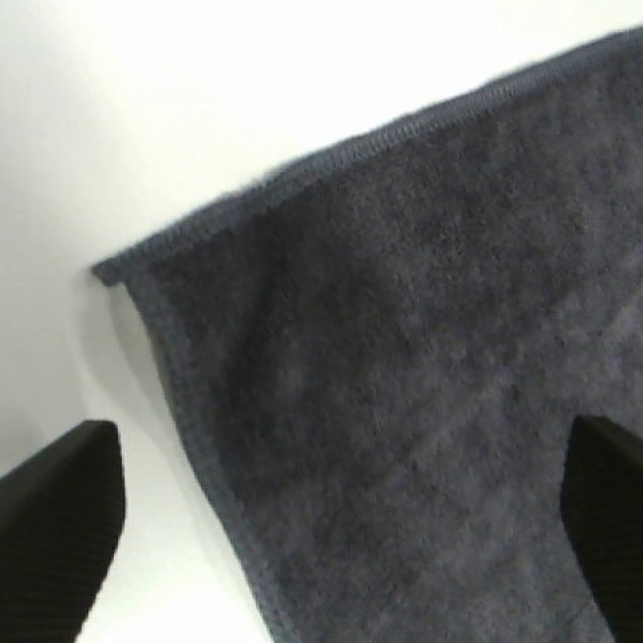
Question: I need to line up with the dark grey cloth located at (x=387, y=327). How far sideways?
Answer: Right: 1.2 centimeters

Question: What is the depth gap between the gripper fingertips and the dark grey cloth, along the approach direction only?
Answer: About 5.6 centimeters

